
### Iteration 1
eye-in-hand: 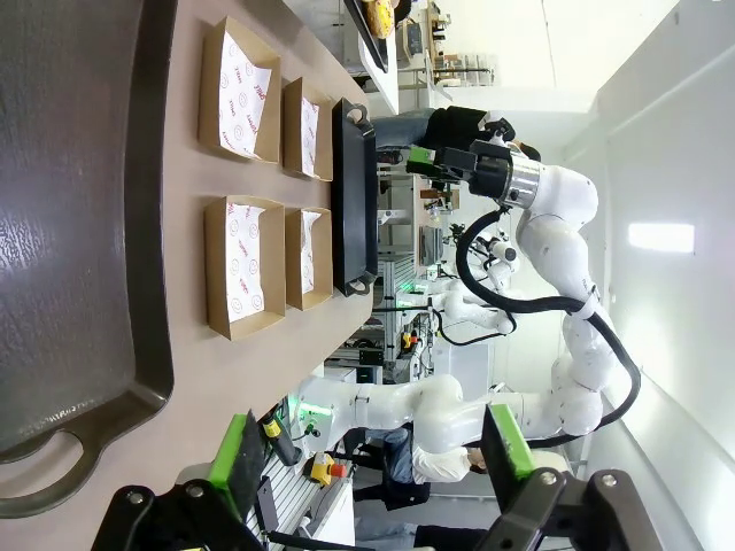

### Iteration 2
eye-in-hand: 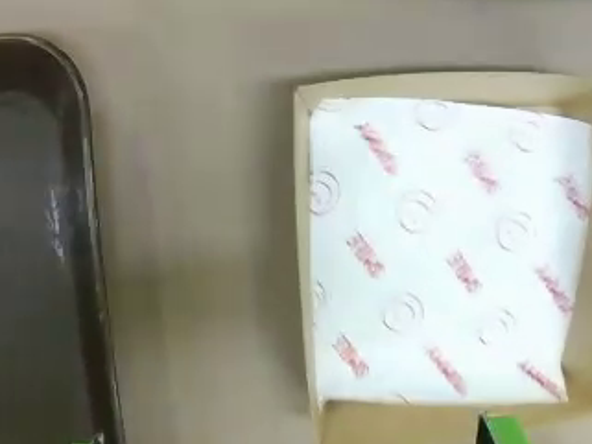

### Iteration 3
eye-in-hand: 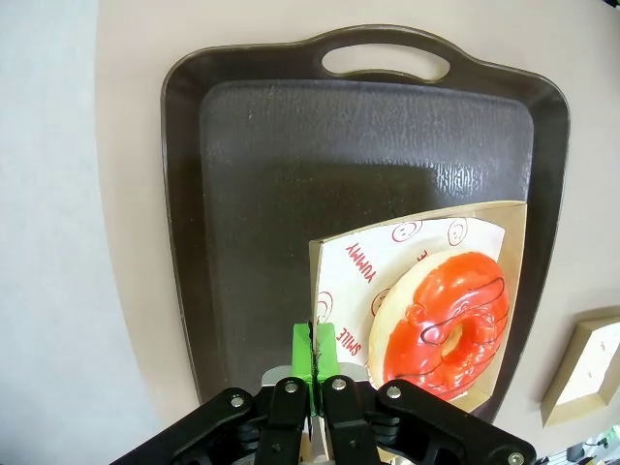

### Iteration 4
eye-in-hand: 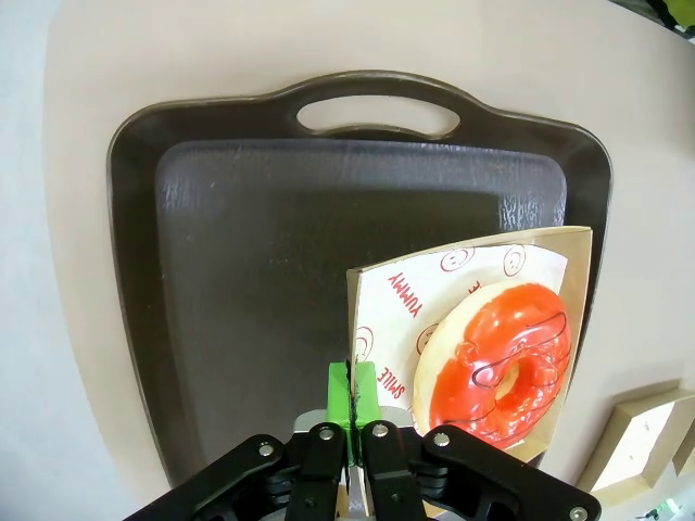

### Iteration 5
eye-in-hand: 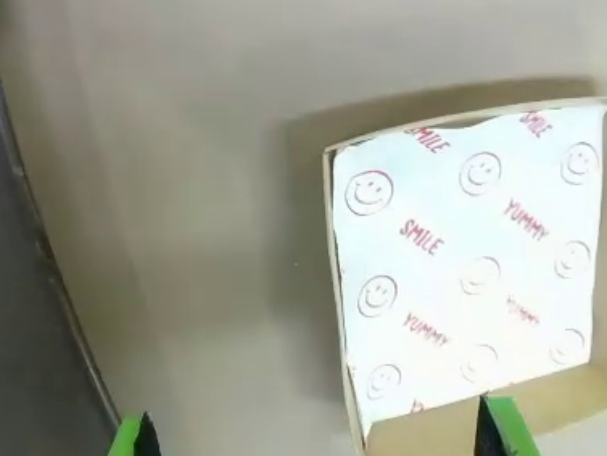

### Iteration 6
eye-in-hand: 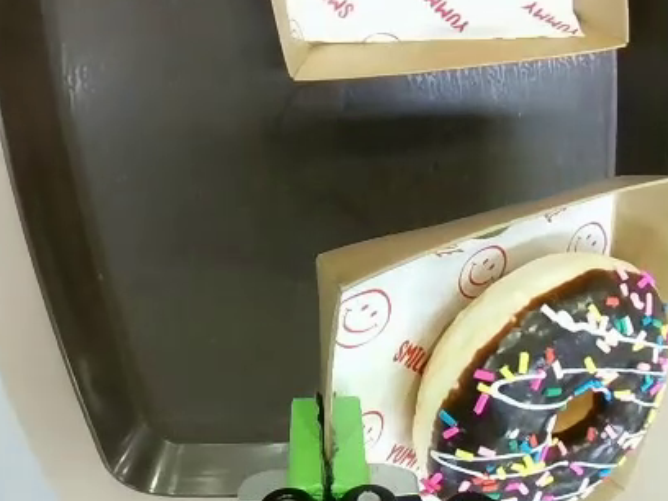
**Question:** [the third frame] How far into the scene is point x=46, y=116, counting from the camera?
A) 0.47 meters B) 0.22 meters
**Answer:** B)

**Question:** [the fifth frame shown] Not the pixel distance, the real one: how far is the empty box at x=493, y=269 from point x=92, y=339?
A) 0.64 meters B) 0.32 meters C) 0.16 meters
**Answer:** C)

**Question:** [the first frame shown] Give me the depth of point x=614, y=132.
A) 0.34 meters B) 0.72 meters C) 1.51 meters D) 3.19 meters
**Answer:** D)

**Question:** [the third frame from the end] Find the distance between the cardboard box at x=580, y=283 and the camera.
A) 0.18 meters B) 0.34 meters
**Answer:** A)

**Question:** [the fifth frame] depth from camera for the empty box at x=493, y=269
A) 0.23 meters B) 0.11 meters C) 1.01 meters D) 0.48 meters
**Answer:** A)

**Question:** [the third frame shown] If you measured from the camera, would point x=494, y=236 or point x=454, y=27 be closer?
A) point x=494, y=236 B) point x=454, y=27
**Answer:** A)

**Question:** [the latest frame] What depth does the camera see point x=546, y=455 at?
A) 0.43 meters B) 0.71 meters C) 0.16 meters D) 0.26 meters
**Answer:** C)

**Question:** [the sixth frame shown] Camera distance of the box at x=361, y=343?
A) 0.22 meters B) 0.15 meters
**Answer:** B)

